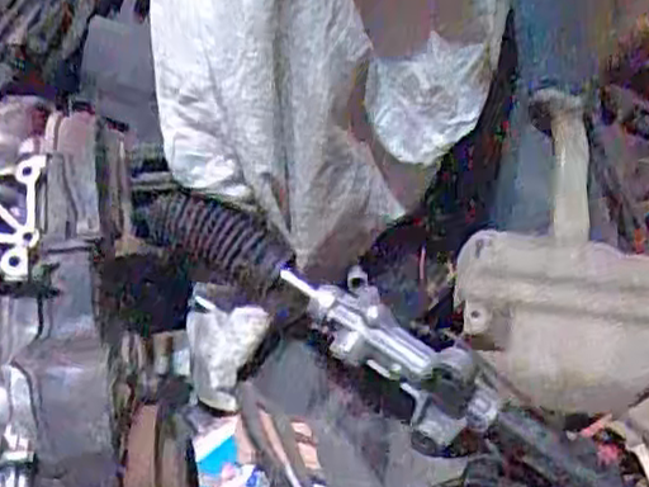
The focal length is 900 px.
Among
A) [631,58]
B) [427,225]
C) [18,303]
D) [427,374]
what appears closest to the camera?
[18,303]

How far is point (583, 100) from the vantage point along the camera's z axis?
902 millimetres

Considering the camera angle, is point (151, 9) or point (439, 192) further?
point (439, 192)

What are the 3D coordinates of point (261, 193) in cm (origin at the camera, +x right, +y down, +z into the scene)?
(-6.7, -5.3, 96.0)

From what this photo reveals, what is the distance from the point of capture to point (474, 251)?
1021 mm

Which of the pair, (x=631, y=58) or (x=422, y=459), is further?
(x=422, y=459)

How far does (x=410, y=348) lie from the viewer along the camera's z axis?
947mm

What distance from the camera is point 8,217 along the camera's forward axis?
2.560ft

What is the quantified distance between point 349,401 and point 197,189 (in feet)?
0.95

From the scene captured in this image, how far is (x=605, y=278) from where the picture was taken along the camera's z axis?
1.02 m

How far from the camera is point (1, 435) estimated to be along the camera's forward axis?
70.3 centimetres

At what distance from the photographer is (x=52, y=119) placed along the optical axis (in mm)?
845

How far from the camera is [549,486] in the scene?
3.070 ft

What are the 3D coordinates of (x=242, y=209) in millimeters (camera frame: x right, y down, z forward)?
(-90, -37, 990)

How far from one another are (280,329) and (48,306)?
31.9cm

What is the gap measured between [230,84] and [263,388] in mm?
373

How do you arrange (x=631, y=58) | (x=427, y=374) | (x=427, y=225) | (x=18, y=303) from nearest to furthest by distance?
1. (x=18, y=303)
2. (x=631, y=58)
3. (x=427, y=374)
4. (x=427, y=225)

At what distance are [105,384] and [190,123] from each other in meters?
0.30

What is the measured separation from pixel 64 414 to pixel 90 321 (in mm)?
80

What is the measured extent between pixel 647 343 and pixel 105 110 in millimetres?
663

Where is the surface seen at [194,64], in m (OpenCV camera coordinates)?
(-0.128, -0.177, 0.887)

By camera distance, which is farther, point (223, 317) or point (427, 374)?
point (223, 317)

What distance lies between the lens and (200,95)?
91.7 centimetres
